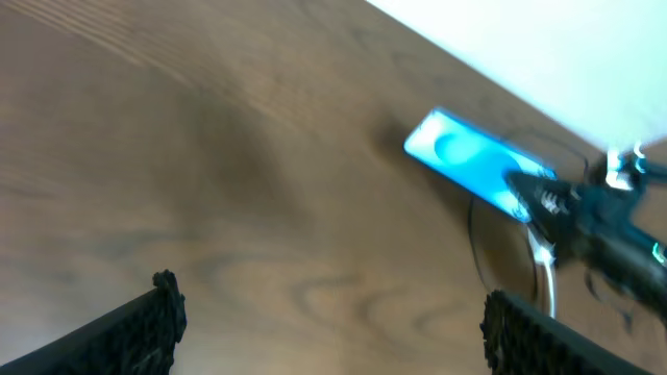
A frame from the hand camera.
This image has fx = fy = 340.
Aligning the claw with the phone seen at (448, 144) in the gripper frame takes 5.1 inches to the right and 2.2 inches down.
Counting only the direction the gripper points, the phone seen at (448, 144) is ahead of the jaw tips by 12.0 inches.
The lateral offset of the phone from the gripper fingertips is 5.1 inches to the right.
